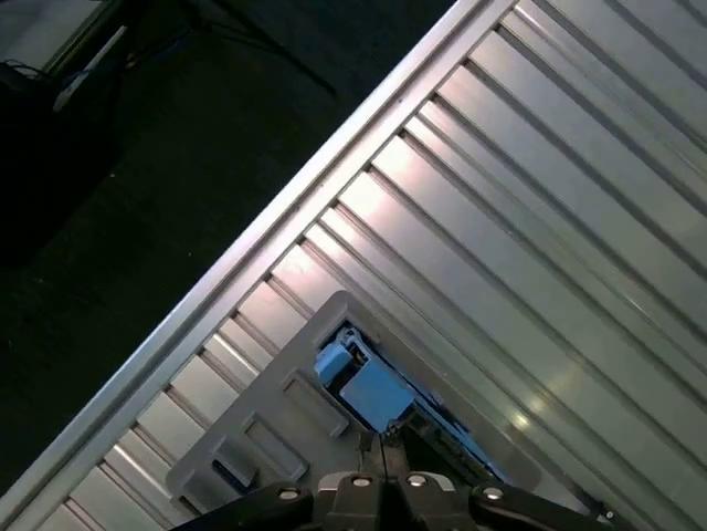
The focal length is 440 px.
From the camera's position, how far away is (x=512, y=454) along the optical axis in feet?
1.112

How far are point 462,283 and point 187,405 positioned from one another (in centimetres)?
23.9

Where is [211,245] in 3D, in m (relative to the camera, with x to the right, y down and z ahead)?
(-0.376, -0.067, 1.154)

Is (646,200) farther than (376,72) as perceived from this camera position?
No

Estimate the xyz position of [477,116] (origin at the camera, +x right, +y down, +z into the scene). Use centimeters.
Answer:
(10.1, -12.5, 35.3)

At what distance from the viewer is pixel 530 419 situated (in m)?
0.345

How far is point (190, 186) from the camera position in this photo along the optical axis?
115.9 cm

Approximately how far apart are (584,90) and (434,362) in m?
0.252

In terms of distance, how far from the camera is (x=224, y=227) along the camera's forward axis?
115.6cm

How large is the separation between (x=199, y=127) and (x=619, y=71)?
3.452 ft

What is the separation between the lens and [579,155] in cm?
35.1

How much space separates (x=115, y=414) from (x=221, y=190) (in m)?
0.891

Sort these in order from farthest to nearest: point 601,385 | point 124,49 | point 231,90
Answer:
point 231,90
point 124,49
point 601,385

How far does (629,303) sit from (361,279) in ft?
0.708

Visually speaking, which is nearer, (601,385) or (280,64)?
(601,385)

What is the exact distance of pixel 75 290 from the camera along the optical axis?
3.781 ft

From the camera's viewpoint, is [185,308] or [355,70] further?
[355,70]

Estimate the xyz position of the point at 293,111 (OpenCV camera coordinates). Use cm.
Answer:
(-16.2, -42.7, 116.9)

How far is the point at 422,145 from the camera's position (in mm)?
355

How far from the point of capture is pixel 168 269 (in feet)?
3.783

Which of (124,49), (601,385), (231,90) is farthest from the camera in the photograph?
(231,90)

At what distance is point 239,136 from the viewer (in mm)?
1165

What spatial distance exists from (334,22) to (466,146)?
103.3 centimetres
